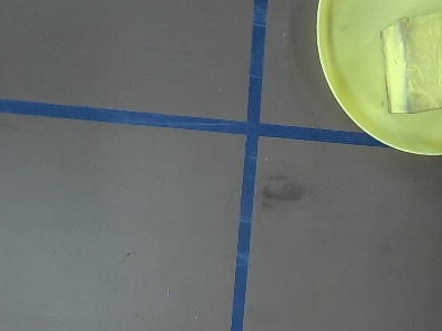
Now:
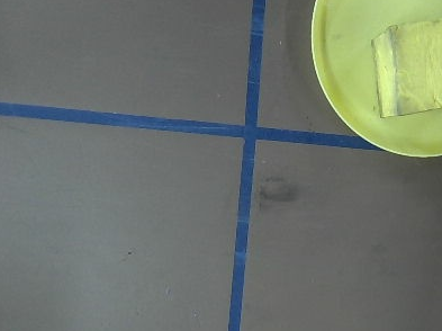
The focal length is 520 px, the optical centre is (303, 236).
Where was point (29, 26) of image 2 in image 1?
[21, 18]
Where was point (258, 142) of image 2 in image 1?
[260, 139]
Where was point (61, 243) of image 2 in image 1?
[58, 244]
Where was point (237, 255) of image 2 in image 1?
[240, 255]
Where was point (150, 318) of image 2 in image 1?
[150, 320]
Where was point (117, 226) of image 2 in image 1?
[115, 227]
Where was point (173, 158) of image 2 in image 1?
[173, 156]
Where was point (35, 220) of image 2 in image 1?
[30, 220]
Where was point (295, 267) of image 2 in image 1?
[299, 268]
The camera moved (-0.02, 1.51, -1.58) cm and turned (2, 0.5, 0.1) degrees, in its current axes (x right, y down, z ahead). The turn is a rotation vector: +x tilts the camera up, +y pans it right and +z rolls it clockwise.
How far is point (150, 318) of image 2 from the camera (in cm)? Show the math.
Same point in image 1: (150, 320)
Lens distortion: small
With the camera's turn undone = (150, 320) rotated by (-2, -0.5, -0.1) degrees = (144, 339)
Parallax in y = 339 - 318 = 21 px
Pixels from centre = 339 - 236 = 103 px
Depth = (focal length × move down - pixels from centre × move ahead) / parallax = (520 × 1.51 - 103 × (-1.58)) / 21 = (785.2 - (-162.74)) / 21 = 947.94 / 21 = 45.1 cm
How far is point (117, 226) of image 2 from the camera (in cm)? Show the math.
Same point in image 1: (115, 227)
Lens distortion: small
With the camera's turn undone = (115, 227) rotated by (-2, -0.5, -0.1) degrees = (110, 245)
Parallax in y = 245 - 226 = 19 px
Pixels from centre = 245 - 236 = 9 px
Depth = (focal length × move down - pixels from centre × move ahead) / parallax = (520 × 1.51 - 9 × (-1.58)) / 19 = (785.2 - (-14.22)) / 19 = 799.42 / 19 = 42.1 cm
